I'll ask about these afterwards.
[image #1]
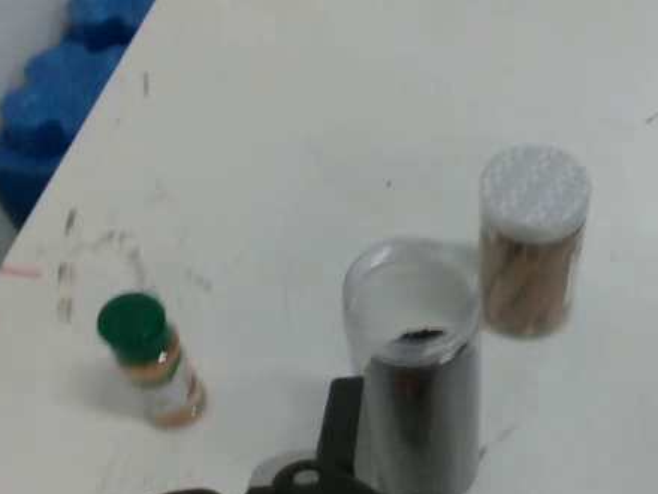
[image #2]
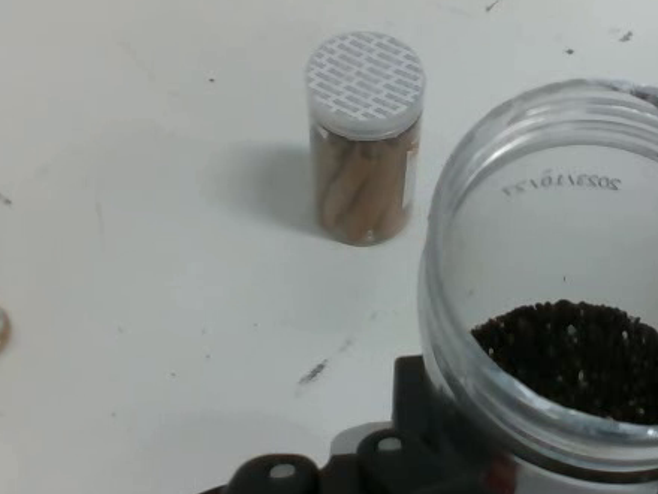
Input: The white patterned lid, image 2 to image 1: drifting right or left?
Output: right
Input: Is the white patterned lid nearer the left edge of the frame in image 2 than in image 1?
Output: yes
